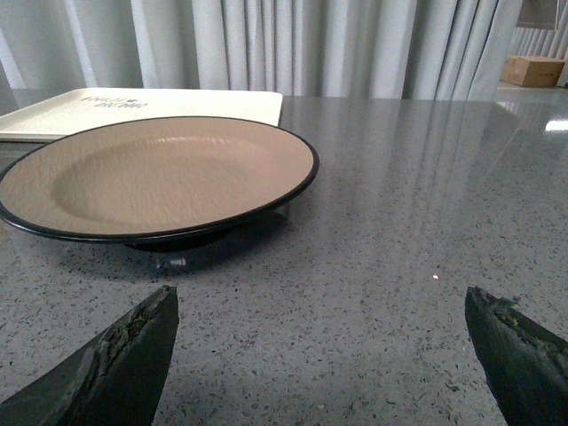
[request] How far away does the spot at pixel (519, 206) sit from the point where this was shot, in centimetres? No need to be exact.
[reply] Somewhere near 31 centimetres.
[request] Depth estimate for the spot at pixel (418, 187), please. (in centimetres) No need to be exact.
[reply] Somewhere near 34 centimetres.
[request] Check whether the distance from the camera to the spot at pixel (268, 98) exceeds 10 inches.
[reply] yes
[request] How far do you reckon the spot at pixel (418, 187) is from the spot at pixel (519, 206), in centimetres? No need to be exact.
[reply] That's roughly 9 centimetres.
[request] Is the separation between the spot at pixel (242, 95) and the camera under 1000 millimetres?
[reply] yes
